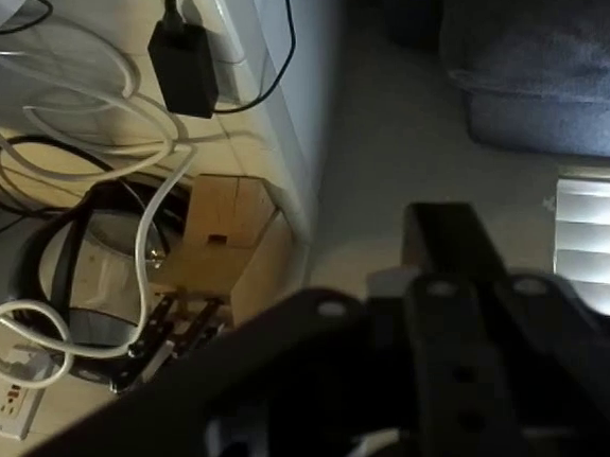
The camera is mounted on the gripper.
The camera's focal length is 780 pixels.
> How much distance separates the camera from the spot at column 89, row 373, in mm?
909 millimetres
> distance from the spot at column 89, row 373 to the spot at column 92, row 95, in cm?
32.1 centimetres
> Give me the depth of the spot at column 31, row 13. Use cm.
69.6 centimetres
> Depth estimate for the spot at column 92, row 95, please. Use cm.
82.4 centimetres
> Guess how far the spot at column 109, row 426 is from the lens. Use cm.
9.5 centimetres
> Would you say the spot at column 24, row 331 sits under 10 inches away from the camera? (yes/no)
No
